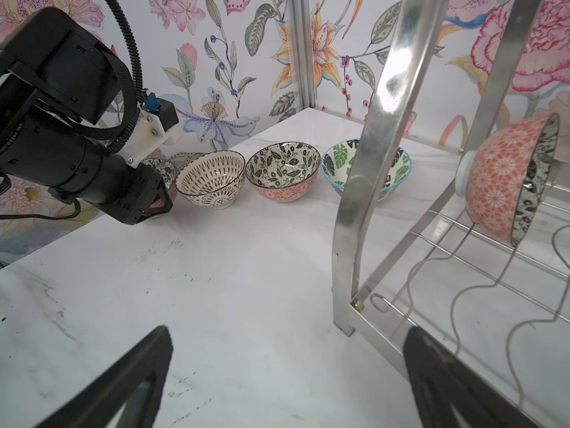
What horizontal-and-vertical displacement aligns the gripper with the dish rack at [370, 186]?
It needs 4.8 centimetres to the right and 3.4 centimetres up.
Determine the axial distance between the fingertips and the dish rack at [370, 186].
6.9 centimetres in the pointing direction.
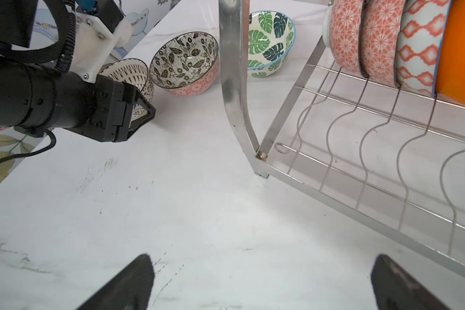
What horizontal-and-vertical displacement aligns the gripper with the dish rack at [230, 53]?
It needs 2.4 centimetres to the left and 6.8 centimetres up.
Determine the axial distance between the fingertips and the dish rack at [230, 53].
11.2 centimetres in the pointing direction.
